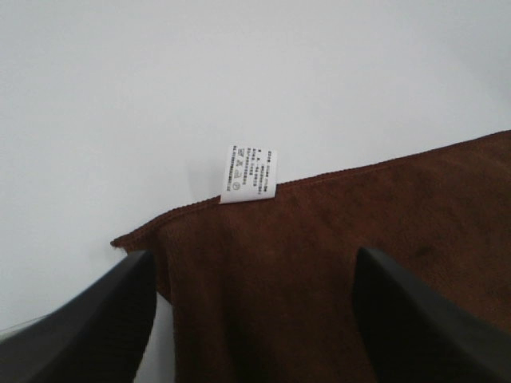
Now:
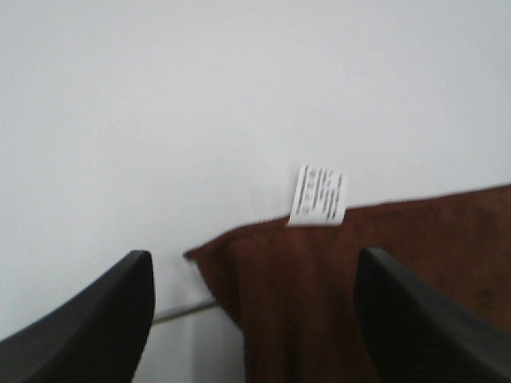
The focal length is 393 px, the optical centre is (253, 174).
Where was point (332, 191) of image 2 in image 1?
[262, 166]
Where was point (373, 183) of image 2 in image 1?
[311, 155]
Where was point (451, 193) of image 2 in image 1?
[389, 158]
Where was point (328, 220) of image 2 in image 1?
[260, 194]
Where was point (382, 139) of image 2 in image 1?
[322, 111]
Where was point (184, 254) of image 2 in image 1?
[112, 243]
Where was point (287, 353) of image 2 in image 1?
[216, 330]
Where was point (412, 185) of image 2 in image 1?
[350, 154]
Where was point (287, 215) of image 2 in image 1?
[221, 194]
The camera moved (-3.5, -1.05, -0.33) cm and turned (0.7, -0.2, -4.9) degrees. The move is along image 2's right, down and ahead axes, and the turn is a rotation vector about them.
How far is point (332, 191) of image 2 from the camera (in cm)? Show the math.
Match in image 1: (262, 166)
Lens distortion: small
Corrected for the turn = (262, 166) rotated by (-0.7, 0.2, 4.9) degrees = (264, 172)
Disparity in x = 264 − 332 = -68 px
Pixels from centre = 264 − 253 = 11 px
Depth = (focal length × move right − pixels from centre × move ahead) ÷ disparity = (393 × (-3.5) − 11 × (-0.33)) ÷ (-68) = (-1375.5 − (-3.63)) ÷ (-68) = -1371.87 ÷ (-68) = 20.2 cm
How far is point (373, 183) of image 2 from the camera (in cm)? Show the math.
Match in image 1: (311, 155)
Lens distortion: small
Corrected for the turn = (311, 155) rotated by (-0.7, 0.2, 4.9) degrees = (314, 165)
Disparity in x = 314 − 373 = -59 px
Pixels from centre = 314 − 253 = 61 px
Depth = (focal length × move right − pixels from centre × move ahead) ÷ disparity = (393 × (-3.5) − 61 × (-0.33)) ÷ (-59) = (-1375.5 − (-20.13)) ÷ (-59) = -1355.37 ÷ (-59) = 23.0 cm
